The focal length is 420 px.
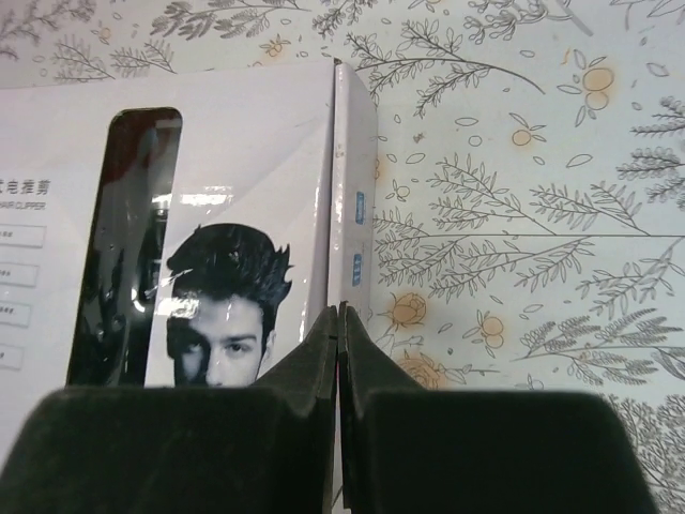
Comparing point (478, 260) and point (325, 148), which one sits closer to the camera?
point (325, 148)

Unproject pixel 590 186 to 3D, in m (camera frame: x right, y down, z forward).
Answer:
(0.120, -0.036, 0.203)

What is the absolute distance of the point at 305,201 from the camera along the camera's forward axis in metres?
0.173

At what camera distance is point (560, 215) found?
20.7 centimetres

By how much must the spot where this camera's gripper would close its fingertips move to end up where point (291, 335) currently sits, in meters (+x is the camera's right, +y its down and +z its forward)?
(-0.019, 0.010, 0.018)

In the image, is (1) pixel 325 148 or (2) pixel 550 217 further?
(2) pixel 550 217

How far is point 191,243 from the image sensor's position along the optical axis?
0.184 metres

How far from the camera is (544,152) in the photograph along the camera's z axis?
0.209 meters

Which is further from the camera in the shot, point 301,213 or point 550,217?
point 550,217

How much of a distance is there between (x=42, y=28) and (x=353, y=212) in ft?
0.959

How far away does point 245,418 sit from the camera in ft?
0.107

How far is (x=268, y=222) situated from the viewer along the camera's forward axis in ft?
0.576

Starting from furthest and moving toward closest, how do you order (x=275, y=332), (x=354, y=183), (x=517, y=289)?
(x=517, y=289), (x=354, y=183), (x=275, y=332)

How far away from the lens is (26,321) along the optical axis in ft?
0.677

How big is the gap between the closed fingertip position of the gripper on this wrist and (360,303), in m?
0.066

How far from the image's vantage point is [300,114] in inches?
7.02

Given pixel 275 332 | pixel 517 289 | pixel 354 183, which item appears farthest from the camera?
pixel 517 289

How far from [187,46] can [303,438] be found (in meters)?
0.289

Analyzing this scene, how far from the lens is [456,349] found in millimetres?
225

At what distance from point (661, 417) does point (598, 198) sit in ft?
0.354

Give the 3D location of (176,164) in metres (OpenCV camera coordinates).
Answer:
(-0.077, -0.045, 0.193)

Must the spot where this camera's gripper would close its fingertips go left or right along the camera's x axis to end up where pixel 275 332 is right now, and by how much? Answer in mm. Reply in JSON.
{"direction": "left", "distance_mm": 26}

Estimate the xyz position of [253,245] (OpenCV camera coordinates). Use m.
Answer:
(-0.037, -0.007, 0.176)

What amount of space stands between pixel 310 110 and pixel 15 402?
19.7 centimetres

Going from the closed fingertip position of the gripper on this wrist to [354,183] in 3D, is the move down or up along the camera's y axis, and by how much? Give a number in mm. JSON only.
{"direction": "up", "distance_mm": 55}

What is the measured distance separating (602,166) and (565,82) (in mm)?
45
